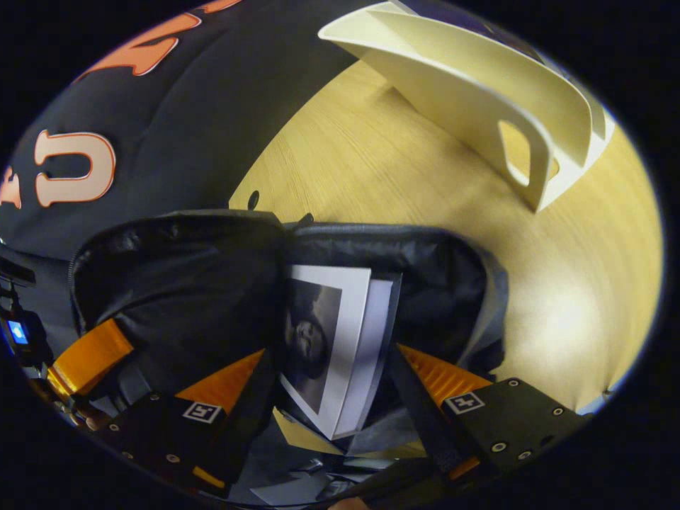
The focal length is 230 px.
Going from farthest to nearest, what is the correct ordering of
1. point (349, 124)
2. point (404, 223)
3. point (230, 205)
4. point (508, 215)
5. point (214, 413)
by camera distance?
1. point (230, 205)
2. point (349, 124)
3. point (404, 223)
4. point (508, 215)
5. point (214, 413)

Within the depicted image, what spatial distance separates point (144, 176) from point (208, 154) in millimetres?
175

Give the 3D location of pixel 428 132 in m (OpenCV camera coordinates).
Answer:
(0.113, -0.173, 0.229)

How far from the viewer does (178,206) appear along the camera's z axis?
46.1 cm

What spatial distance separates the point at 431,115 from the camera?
0.20m

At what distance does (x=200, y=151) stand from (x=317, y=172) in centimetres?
32.6

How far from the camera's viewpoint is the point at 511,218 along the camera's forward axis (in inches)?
6.62

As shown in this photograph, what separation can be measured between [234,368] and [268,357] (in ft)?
0.09

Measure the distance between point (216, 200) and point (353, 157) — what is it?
1.366ft

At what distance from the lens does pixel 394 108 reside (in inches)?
10.38

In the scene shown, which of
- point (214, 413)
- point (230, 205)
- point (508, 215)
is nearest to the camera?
point (214, 413)

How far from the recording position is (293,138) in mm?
431

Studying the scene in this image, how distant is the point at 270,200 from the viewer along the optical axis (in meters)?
0.45

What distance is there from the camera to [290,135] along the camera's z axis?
0.44m

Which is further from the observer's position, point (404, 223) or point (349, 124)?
point (349, 124)

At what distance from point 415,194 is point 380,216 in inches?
2.05

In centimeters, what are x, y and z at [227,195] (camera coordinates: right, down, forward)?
(-30.4, -18.9, 54.5)

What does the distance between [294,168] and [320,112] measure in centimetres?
15.5

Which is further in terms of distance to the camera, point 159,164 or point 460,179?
point 159,164

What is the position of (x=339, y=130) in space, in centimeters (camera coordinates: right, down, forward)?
(0.4, -24.1, 33.5)

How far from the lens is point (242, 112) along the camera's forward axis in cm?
39.1

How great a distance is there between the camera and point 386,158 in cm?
26.9

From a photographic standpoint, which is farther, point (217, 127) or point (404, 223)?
point (217, 127)
